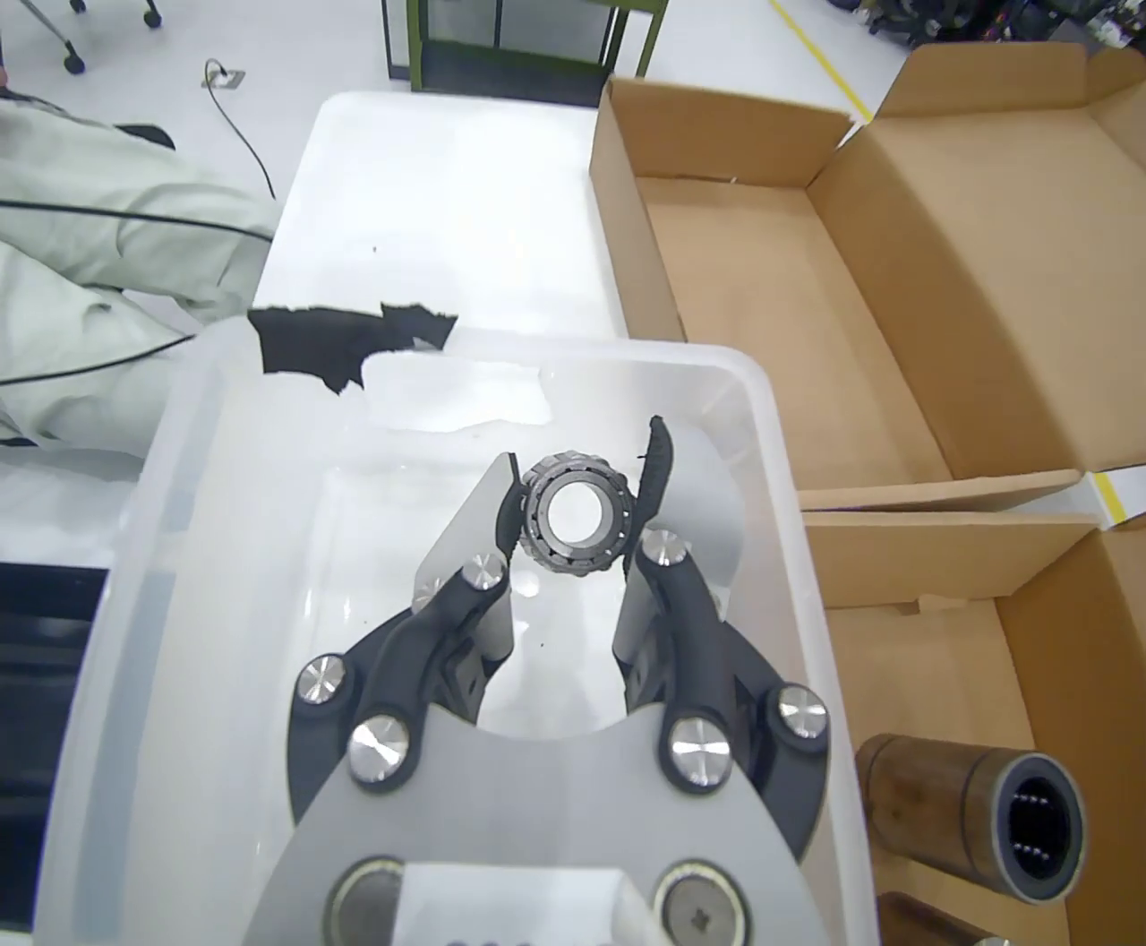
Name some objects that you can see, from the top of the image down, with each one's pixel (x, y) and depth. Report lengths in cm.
- black tape piece: [332, 346]; 14.0 cm
- translucent plastic bin: [276, 521]; 20.0 cm

